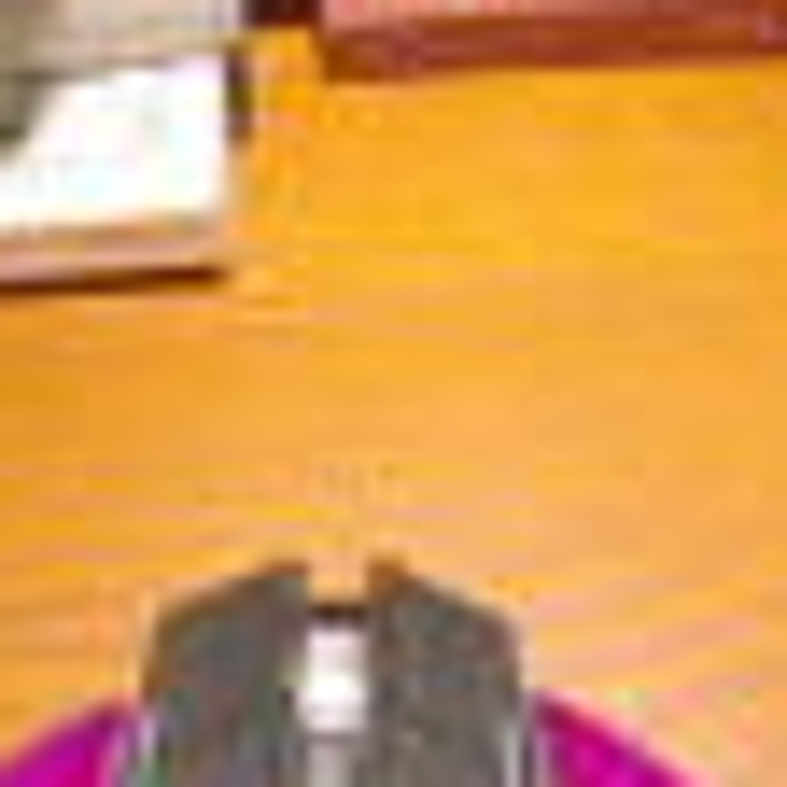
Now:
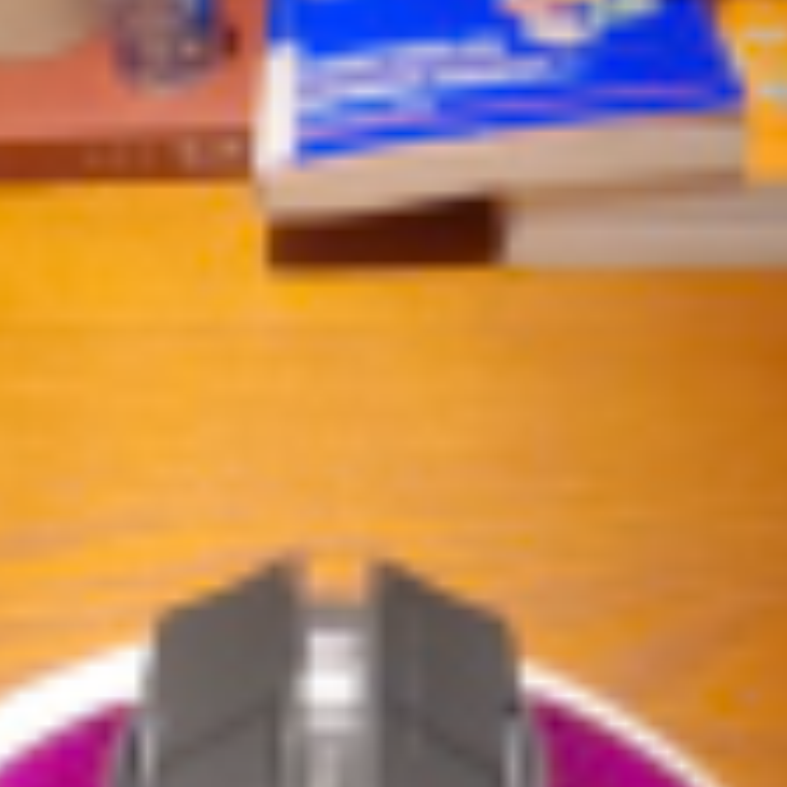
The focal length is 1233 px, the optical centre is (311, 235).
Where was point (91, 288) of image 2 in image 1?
[762, 203]
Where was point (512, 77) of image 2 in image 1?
out of view
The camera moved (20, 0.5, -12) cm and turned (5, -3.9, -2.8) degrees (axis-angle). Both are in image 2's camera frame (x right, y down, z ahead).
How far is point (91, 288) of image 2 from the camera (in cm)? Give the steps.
Match in image 1: (762, 203)
Lens distortion: too large to triangulate
Depth: about 39.6 cm
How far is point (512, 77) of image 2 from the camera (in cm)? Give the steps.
Match in image 1: out of view, so can't triangulate
Depth: about 37.3 cm
